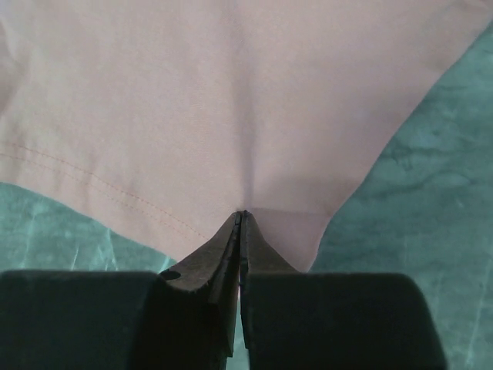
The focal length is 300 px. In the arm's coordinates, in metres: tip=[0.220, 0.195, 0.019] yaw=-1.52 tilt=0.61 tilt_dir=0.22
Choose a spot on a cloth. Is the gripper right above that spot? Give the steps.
Cloth: pixel (162, 117)
Spot straight below the gripper: (245, 212)
Error right in the picture ≈ -0.041 m
Error up in the picture ≈ 0.049 m
Picture right, in the arm's axes = (cos(yaw), sin(yaw)) = (cos(-1.52), sin(-1.52)) = (0.051, -0.999)
Picture up, in the arm's axes = (-sin(yaw), cos(yaw)) = (0.999, 0.051)
Move = error right × picture right + error up × picture up = -0.041 × (0.051, -0.999) + 0.049 × (0.999, 0.051) = (0.047, 0.043) m
New position = tip + move = (0.220, 0.195) + (0.047, 0.043) = (0.267, 0.238) m
Length of the move = √(0.047² + 0.043²) = 0.064 m
Lined up (within 0.02 m)? 0.064 ≥ 0.02, so no
